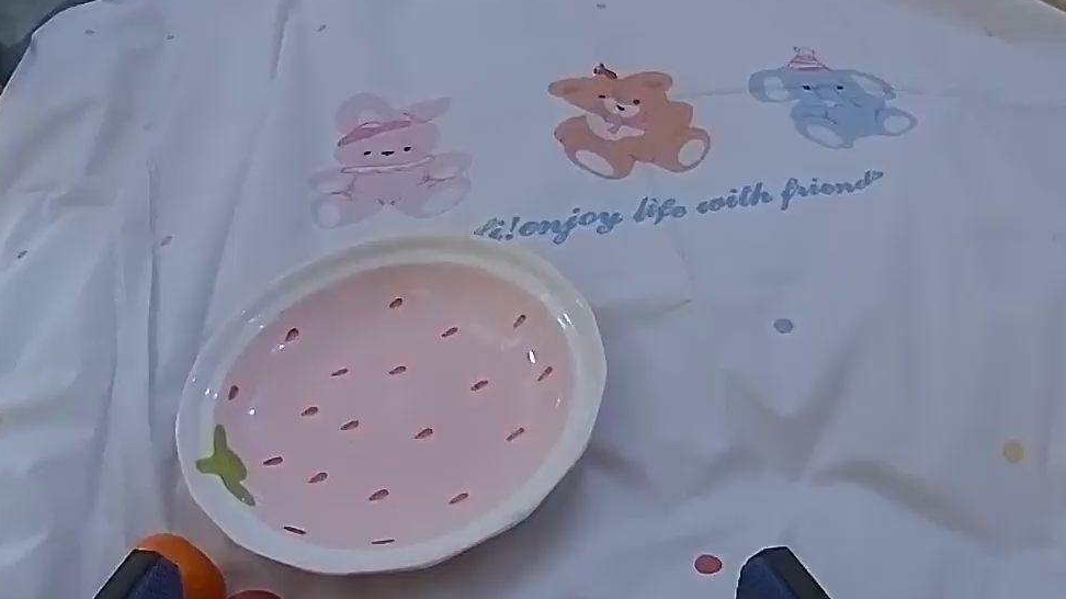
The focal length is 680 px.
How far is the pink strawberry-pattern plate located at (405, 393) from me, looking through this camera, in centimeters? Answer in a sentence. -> The range from the camera to the pink strawberry-pattern plate located at (405, 393) is 32.9 cm.
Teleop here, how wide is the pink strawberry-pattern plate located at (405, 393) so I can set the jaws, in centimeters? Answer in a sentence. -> To fit around the pink strawberry-pattern plate located at (405, 393), the fingers should spread 19.7 cm.
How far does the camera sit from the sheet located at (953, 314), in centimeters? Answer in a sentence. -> Measured from the camera, the sheet located at (953, 314) is 28.0 cm away.
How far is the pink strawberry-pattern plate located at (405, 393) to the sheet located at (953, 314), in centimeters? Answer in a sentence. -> As the crow flies, the pink strawberry-pattern plate located at (405, 393) to the sheet located at (953, 314) is 28.8 cm.
